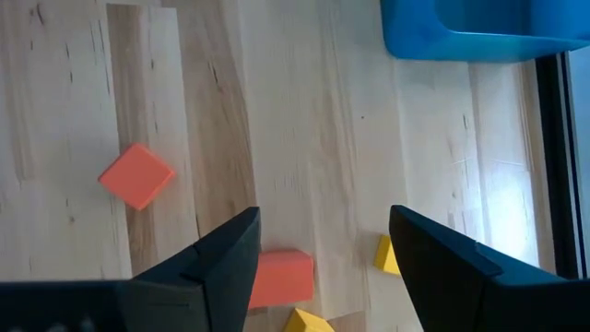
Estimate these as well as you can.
the spot at pixel (100, 171) depth	19.6 cm
the spot at pixel (47, 192) vs the spot at pixel (376, 133) nearer	the spot at pixel (47, 192)
the spot at pixel (182, 100) camera depth	21.3 cm
the spot at pixel (53, 74) distance from viewpoint	18.9 cm
Euclidean distance the spot at pixel (53, 74) to the spot at pixel (228, 76)	11.0 cm
camera-to-spot at pixel (442, 297) distance	7.4 cm
estimated 3D distance, the spot at pixel (182, 100) to the spot at pixel (100, 171)	7.2 cm
depth reading for the spot at pixel (228, 76)	22.4 cm
